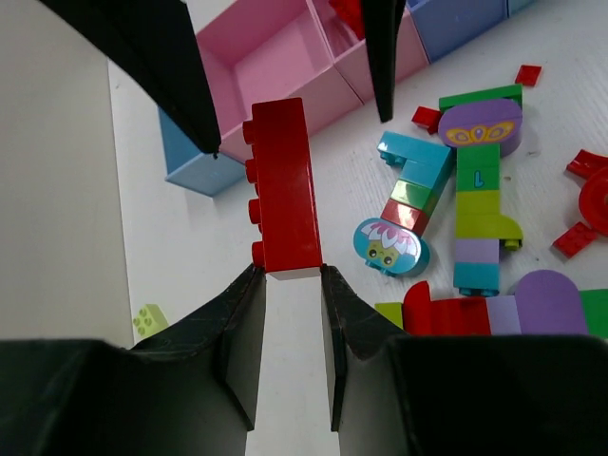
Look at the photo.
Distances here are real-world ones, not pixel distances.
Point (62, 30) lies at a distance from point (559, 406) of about 82.0 cm.
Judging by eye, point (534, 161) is 30.2 cm from the camera.
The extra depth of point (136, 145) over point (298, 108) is 45.4 cm.
